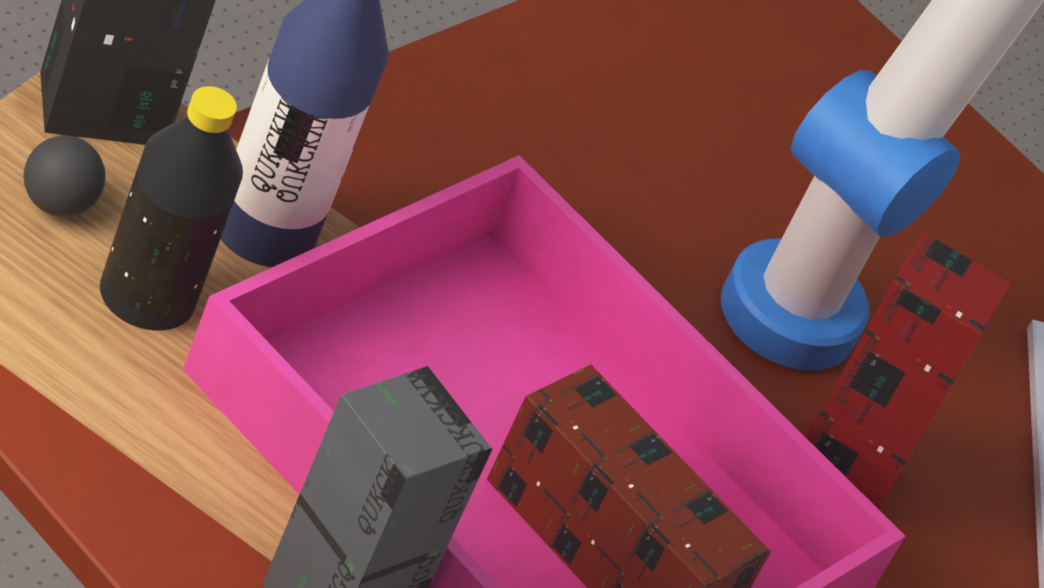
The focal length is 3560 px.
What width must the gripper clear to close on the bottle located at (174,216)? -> 0.2ft
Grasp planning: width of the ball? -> 0.2ft
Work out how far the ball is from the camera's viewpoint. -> 8.0ft
